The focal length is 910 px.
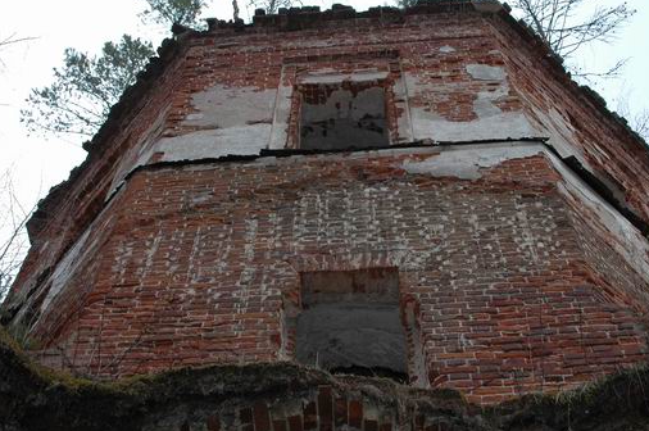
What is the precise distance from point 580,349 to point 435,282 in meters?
1.38

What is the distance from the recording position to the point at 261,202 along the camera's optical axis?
8862 millimetres

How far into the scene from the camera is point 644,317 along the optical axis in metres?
7.16

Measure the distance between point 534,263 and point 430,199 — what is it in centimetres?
133

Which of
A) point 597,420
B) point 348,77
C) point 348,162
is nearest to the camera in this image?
point 597,420

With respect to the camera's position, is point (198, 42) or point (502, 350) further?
point (198, 42)

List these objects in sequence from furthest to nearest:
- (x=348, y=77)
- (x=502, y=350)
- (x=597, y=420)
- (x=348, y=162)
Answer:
(x=348, y=77), (x=348, y=162), (x=502, y=350), (x=597, y=420)

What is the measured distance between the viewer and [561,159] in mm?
9595

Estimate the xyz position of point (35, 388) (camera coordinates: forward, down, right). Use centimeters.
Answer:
(521, 98, -164)

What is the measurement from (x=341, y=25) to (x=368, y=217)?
189 inches

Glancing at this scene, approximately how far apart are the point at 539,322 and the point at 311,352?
2.61 meters

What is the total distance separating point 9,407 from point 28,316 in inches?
178

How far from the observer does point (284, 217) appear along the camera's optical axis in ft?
28.2

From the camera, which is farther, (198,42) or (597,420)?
(198,42)

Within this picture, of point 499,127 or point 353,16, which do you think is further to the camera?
point 353,16

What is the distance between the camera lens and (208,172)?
946 cm

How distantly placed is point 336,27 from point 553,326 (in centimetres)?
661

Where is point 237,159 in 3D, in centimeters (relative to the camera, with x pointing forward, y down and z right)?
(960, -58, -90)

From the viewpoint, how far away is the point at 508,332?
704cm

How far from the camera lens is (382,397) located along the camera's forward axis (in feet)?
17.2

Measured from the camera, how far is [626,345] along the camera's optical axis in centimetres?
680

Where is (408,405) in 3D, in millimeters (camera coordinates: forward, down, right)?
(5227, 1099, 484)

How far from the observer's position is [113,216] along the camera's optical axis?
30.7 feet
